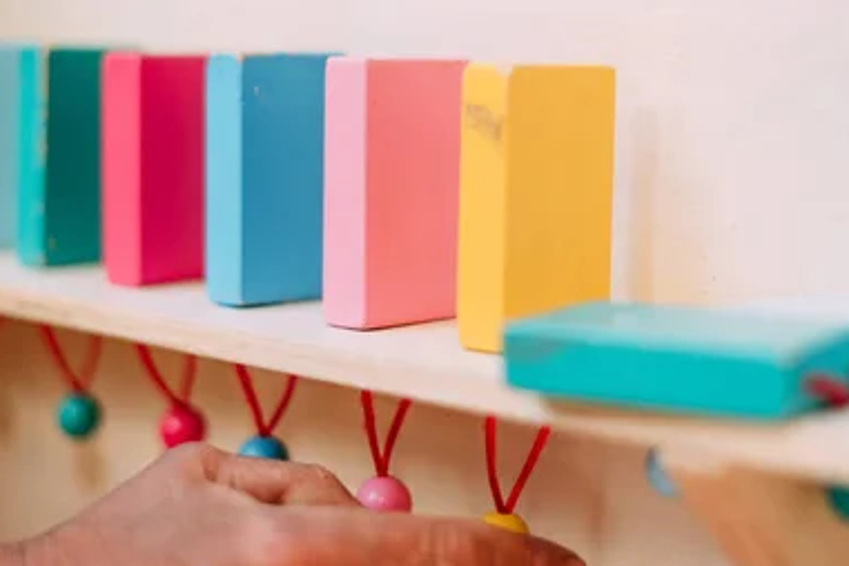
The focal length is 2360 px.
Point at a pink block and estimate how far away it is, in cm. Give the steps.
Pixel: (391, 192)
Edges: (384, 326), (397, 61)
Apparent size = sqrt((397 - 384)^2 + (326 - 61)^2) = 265 px
Physical size: about 7.3 cm
Distance = focal length * physical size / apparent size = 2360 * 7.3 / 265 = 65.0 cm
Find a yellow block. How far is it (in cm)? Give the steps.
Pixel: (533, 194)
Edges: (500, 348), (551, 67)
Apparent size = sqrt((551 - 500)^2 + (348 - 67)^2) = 286 px
Physical size: about 7.5 cm
Distance = focal length * physical size / apparent size = 2360 * 7.5 / 286 = 61.9 cm
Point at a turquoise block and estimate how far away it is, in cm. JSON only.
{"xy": [678, 357], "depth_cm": 55.2}
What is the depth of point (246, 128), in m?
0.668
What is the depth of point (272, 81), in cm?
67.1
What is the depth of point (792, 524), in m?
0.584
